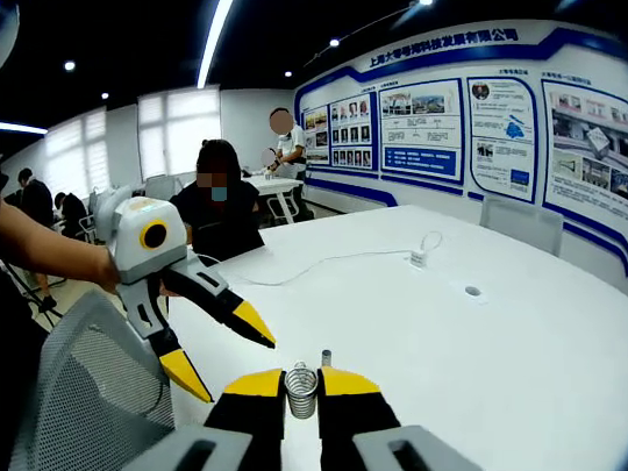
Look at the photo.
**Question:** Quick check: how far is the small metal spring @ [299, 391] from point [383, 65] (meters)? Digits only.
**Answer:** 3.29

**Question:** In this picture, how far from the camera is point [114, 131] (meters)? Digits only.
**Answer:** 3.07

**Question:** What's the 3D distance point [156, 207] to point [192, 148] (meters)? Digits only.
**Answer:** 4.61

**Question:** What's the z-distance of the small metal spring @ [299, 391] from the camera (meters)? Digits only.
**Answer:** 0.10

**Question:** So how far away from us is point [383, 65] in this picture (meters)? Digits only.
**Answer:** 2.40

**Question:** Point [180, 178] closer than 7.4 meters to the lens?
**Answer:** yes

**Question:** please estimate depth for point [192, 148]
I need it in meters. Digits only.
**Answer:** 3.94

